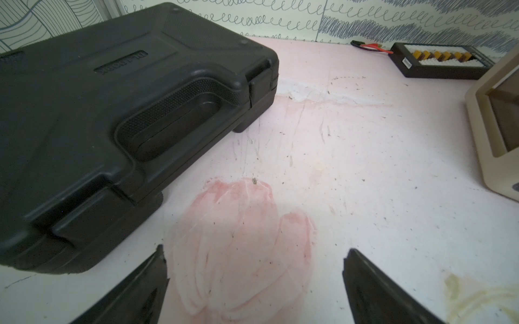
- Give the horizontal offset in the image from the fingertips to the flat black case at (112, 112). No need to be exact.
- Left: 10cm
- Looking down the gripper's axis, how far ahead of the tips is the flat black case at (112, 112)? No need to be exact.
- Roughly 6cm
